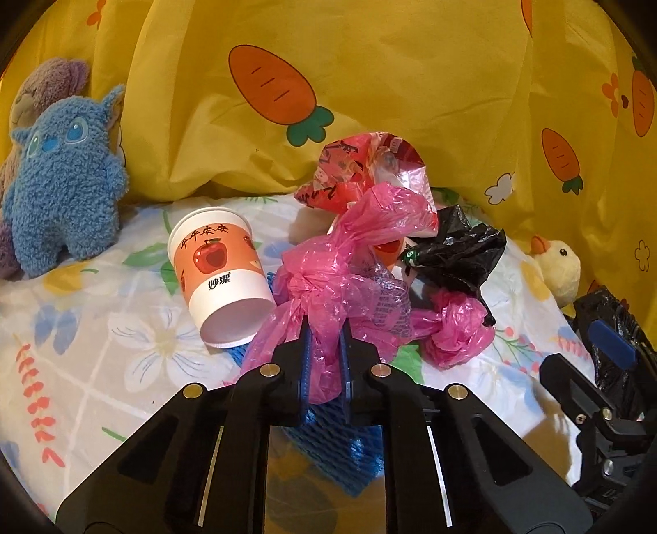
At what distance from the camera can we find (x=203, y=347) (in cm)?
15.5

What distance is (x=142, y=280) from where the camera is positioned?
0.180 m

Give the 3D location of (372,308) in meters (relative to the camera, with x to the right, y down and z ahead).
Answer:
(0.024, 0.024, 0.125)

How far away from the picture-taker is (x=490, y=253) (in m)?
0.134

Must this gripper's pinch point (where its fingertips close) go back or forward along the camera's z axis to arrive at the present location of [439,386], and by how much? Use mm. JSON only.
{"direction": "forward", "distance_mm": 27}

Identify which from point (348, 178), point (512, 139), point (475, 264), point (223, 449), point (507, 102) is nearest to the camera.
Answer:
point (223, 449)

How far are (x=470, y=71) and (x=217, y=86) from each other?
0.286 meters

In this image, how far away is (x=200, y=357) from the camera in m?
0.149

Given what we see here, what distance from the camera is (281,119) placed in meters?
0.282

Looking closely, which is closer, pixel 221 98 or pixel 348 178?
pixel 348 178

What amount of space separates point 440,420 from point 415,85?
0.296 meters

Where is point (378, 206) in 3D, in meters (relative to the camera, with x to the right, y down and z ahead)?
(0.025, -0.026, 0.114)

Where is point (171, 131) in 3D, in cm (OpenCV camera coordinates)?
(-15.1, -12.8, 18.7)

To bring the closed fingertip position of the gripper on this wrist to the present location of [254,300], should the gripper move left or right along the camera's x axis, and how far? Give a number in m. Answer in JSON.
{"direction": "left", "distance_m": 0.039}

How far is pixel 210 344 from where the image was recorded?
14.3 cm

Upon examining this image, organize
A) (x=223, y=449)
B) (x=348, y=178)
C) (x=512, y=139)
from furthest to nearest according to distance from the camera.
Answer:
1. (x=512, y=139)
2. (x=348, y=178)
3. (x=223, y=449)

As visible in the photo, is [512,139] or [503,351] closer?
[503,351]

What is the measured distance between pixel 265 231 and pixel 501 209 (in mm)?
385

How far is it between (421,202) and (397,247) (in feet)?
0.269

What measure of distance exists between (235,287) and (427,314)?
5.22 inches

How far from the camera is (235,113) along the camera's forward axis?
244 millimetres

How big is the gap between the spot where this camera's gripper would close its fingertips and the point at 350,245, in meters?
0.045

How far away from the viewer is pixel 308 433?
0.118m

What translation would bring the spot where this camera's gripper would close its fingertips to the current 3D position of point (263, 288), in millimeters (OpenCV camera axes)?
(-36, -19, 11)

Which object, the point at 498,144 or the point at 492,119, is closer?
the point at 492,119

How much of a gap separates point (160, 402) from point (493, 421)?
0.565ft

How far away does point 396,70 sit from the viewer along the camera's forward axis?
20.9 cm
